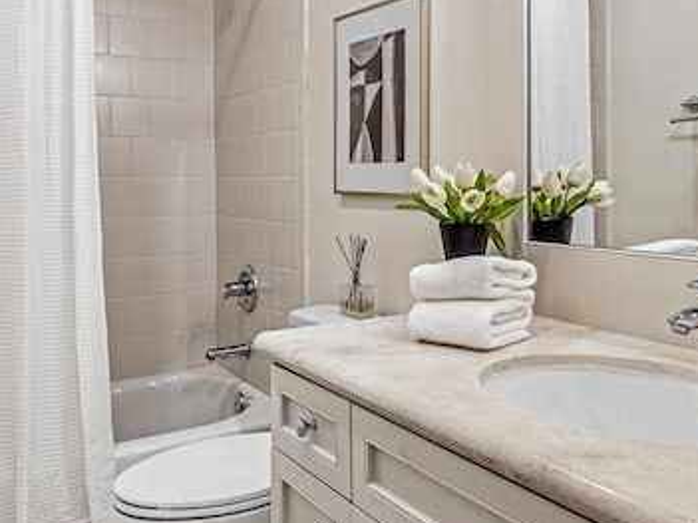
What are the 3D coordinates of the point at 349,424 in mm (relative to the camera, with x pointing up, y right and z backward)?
(-247, 0, -1082)

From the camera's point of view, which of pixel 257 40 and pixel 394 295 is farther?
pixel 257 40

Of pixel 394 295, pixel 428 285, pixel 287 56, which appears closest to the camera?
pixel 428 285

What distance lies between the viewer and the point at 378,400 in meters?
0.98

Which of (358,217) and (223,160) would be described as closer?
(358,217)

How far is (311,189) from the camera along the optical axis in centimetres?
227

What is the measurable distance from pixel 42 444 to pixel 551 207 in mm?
1569

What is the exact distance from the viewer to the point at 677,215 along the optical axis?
121cm

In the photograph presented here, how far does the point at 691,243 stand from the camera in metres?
1.19

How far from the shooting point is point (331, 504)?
1.15 metres

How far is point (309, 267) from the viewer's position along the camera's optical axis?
2.30 metres

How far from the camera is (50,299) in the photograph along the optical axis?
2006mm

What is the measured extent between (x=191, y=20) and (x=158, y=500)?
1964 mm

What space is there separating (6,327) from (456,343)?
1.37 metres

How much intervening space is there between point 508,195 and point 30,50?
1.43 meters

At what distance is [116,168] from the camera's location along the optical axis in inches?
107

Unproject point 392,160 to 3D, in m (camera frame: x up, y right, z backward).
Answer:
(0.28, 0.12, -1.87)

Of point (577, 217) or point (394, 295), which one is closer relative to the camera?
point (577, 217)

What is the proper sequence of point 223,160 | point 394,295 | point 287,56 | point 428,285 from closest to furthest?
point 428,285
point 394,295
point 287,56
point 223,160

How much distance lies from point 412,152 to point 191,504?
100cm

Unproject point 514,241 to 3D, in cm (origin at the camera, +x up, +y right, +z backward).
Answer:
(5, 36, -151)

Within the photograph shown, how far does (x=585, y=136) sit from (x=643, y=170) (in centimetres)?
15

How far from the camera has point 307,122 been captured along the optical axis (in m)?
2.26
